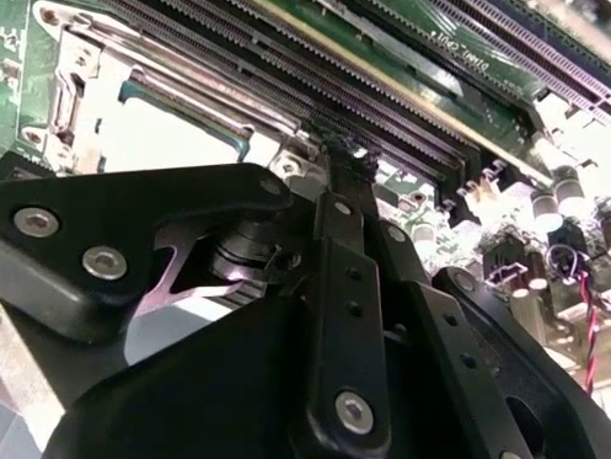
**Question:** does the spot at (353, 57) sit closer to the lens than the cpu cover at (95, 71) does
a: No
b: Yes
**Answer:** b: Yes

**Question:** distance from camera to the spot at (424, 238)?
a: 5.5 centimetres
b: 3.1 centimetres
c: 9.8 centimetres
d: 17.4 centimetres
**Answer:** d: 17.4 centimetres

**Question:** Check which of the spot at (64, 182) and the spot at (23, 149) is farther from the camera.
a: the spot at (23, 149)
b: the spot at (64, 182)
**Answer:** a: the spot at (23, 149)

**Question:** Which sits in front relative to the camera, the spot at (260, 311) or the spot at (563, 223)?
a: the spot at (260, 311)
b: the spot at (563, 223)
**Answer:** a: the spot at (260, 311)

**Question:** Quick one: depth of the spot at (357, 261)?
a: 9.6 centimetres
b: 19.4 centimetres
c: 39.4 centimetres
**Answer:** a: 9.6 centimetres

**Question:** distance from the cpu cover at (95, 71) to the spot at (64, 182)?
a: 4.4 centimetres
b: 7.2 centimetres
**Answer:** b: 7.2 centimetres

